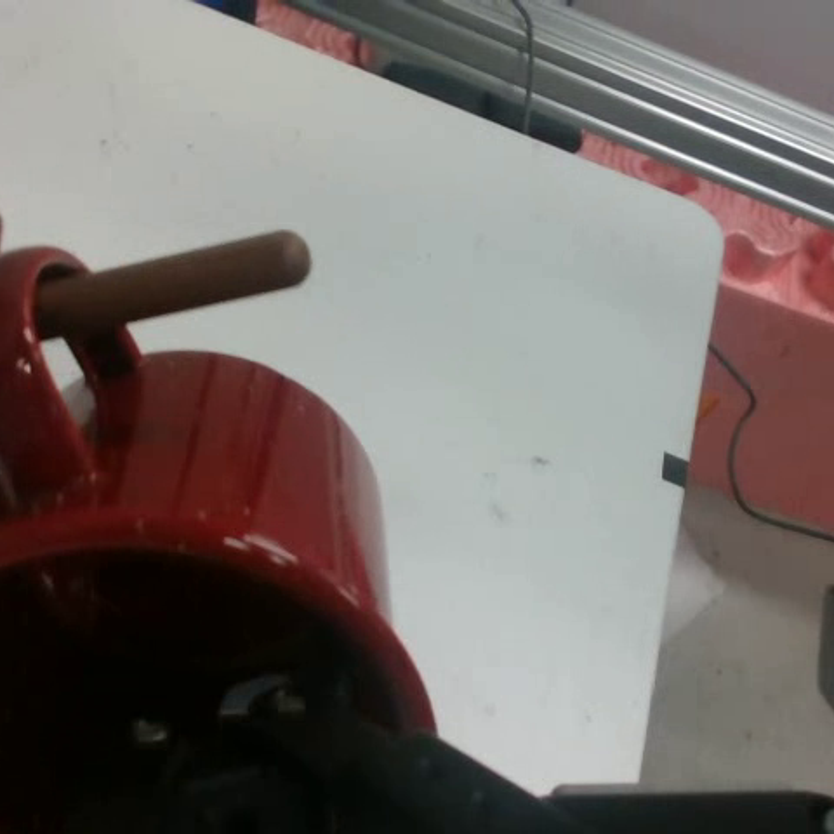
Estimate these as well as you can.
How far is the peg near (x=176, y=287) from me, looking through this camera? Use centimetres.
16.6 centimetres, roughly.
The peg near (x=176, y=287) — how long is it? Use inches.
I'd put the peg near (x=176, y=287) at 1.8 inches.
